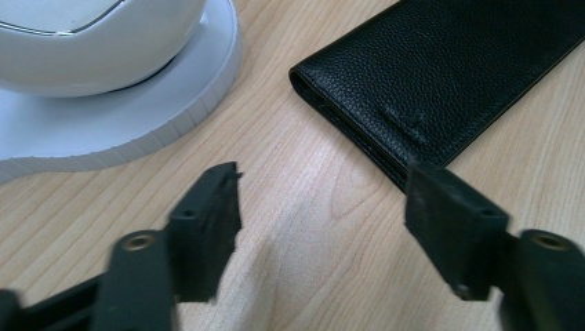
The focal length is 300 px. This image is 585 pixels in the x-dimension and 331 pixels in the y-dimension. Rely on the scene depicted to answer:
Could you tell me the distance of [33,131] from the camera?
6.16 inches

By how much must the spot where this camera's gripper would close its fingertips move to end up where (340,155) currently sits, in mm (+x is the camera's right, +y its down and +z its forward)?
(15, -13, 45)

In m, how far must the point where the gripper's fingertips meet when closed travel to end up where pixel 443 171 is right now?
0.044

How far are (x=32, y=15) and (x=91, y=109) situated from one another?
0.066 meters

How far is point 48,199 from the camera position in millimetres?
151

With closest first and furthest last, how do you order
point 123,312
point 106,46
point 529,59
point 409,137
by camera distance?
point 123,312 → point 106,46 → point 409,137 → point 529,59

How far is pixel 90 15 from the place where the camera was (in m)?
0.106

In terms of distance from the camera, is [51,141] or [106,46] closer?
[106,46]

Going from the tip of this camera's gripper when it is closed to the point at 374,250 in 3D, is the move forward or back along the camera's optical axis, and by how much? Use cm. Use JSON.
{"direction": "forward", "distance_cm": 2.2}

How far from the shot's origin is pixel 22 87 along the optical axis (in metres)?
0.122

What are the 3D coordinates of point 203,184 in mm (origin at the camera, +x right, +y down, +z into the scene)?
(-25, 5, 84)

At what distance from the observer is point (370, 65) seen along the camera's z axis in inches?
6.43

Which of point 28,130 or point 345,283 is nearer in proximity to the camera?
point 345,283

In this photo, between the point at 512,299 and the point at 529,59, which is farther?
the point at 529,59

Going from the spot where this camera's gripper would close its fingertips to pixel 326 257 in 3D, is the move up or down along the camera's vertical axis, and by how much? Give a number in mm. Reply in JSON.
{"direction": "down", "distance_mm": 34}

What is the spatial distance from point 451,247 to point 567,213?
110mm

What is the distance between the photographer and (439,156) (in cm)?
14.0

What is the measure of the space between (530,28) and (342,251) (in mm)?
174

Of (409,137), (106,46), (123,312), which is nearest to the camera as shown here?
(123,312)

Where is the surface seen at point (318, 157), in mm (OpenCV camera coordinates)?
(13, -4, 158)

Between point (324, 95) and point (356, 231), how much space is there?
70 millimetres

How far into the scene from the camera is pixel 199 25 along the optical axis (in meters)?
0.188

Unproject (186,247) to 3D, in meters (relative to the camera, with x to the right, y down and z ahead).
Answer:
(-0.025, 0.019, 0.070)

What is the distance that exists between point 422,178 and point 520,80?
123 millimetres

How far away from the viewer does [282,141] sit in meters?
0.163

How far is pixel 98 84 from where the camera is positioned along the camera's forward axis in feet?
0.428

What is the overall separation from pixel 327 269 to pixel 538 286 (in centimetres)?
8.7
